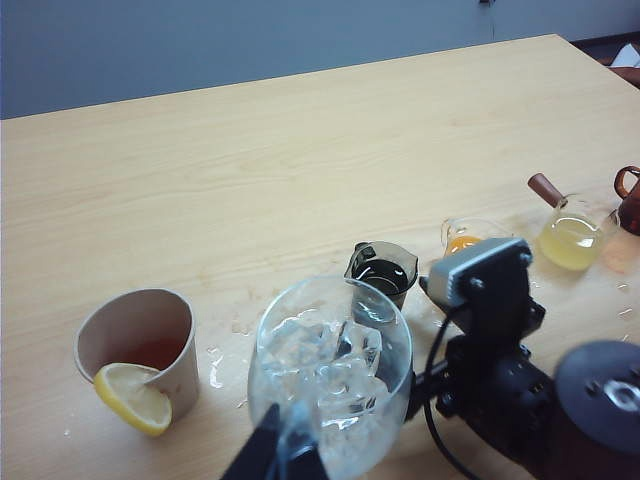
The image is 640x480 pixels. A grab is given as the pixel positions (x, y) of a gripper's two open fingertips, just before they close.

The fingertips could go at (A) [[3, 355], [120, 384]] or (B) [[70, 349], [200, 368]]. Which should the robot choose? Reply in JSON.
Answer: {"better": "B", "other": "finger_hits_object"}

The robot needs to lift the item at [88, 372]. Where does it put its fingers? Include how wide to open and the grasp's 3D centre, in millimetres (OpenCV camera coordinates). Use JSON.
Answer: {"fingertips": [[71, 346], [199, 370]], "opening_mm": 90, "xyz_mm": [-130, 79, 306]}

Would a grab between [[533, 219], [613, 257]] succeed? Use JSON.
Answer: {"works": true}

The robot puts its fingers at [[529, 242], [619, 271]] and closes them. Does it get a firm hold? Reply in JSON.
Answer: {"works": false, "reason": "slips"}

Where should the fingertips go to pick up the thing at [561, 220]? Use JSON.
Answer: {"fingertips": [[531, 218], [615, 250]]}

